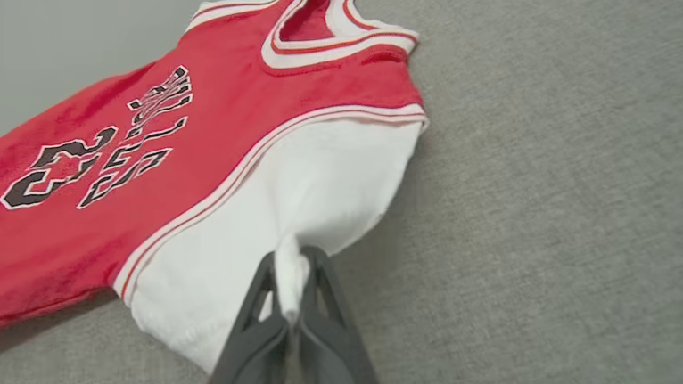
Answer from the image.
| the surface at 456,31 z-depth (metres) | 0.25 |
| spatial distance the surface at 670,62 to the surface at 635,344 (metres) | 0.12 |
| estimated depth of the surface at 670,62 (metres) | 0.18 |
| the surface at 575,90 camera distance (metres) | 0.19 |
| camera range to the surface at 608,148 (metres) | 0.17 |
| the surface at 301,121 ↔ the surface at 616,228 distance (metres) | 0.12 |
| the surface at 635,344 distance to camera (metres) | 0.13 |
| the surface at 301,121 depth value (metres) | 0.19 |
